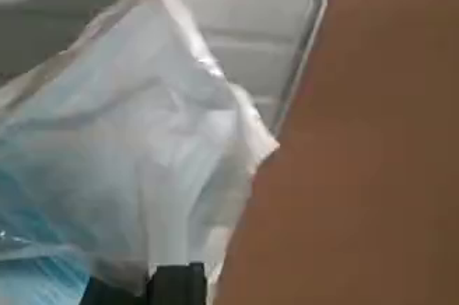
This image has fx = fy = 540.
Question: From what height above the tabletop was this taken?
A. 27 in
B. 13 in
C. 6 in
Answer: B

